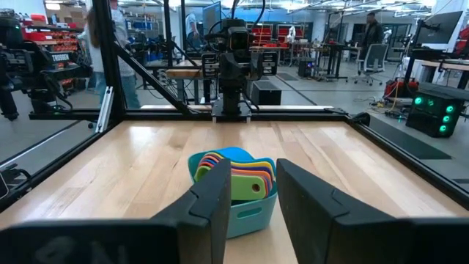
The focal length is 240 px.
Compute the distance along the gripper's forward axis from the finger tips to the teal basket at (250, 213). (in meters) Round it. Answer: 0.14
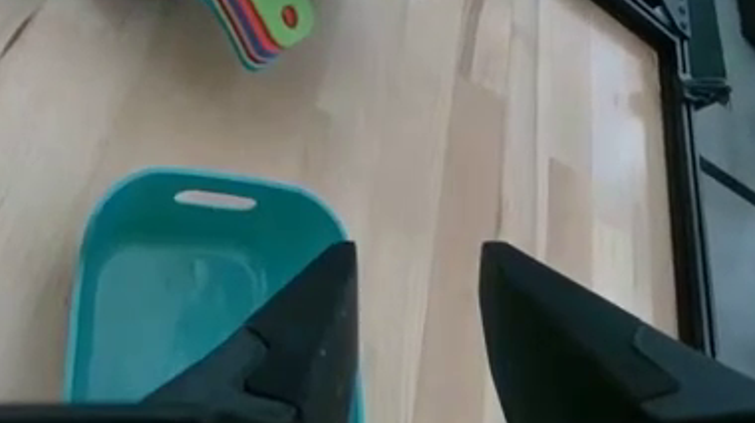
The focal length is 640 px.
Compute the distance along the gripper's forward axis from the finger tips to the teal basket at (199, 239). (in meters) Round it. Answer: 0.16
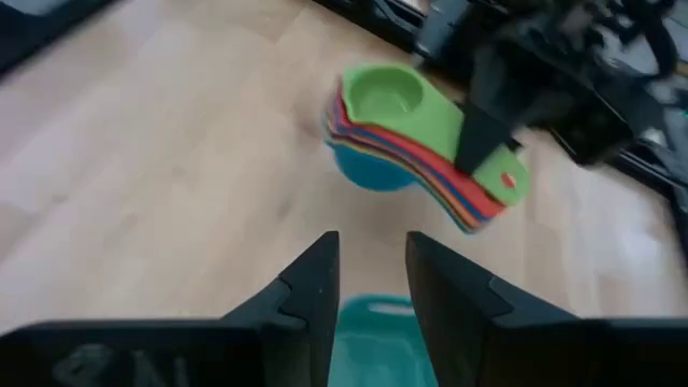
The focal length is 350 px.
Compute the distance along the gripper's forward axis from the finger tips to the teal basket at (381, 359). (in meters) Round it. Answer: 0.10
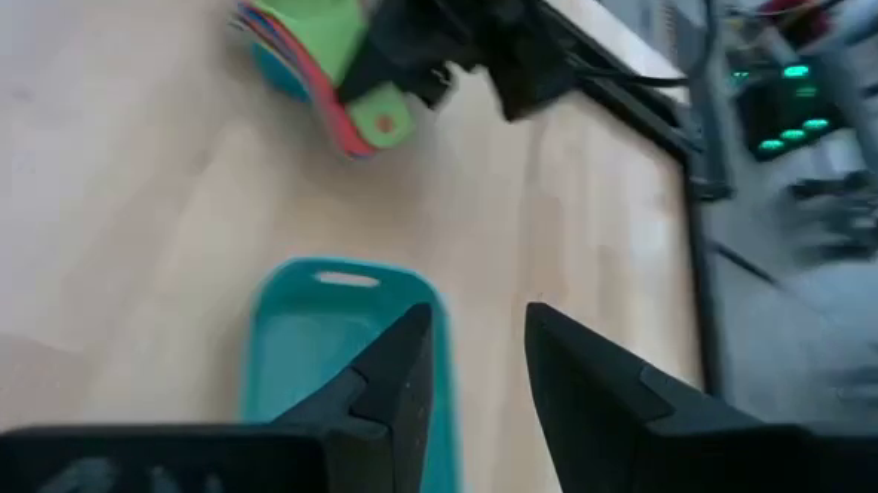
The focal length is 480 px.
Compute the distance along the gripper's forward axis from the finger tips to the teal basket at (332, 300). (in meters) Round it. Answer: 0.16
